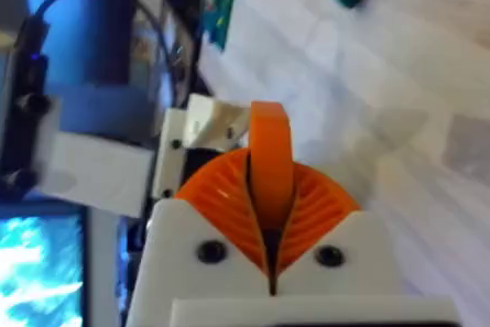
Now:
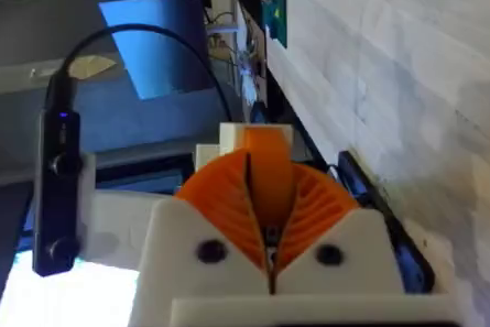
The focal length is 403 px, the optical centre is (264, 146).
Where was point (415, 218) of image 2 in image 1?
hidden
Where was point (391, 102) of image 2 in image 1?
[318, 103]
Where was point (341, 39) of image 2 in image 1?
[281, 48]
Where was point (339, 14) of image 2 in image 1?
[282, 28]
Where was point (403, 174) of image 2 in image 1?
[319, 161]
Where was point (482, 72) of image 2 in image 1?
[392, 80]
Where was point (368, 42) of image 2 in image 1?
[305, 53]
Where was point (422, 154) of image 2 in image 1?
[337, 144]
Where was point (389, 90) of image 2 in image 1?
[317, 93]
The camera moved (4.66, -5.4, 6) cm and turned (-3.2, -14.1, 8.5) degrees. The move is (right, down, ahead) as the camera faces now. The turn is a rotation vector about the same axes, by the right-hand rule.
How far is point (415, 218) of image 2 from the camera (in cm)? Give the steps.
Match in image 1: hidden, so can't triangulate
Depth ~ 38.0 cm
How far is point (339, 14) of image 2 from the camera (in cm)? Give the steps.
Match in image 1: (282, 28)
Lens distortion: small
Without the rotation = (282, 28) rotated by (3.2, 14.1, -8.5) degrees = (365, -11)
Shift in x = 365 - 339 = 26 px
Pixels from centre = 365 - 264 = 101 px
Depth = (focal length * move right - pixels from centre * move ahead) / shift = (403 * 4.66 - 101 * 6) / 26 = (1877.98 - 606) / 26 = 1271.98 / 26 = 48.9 cm
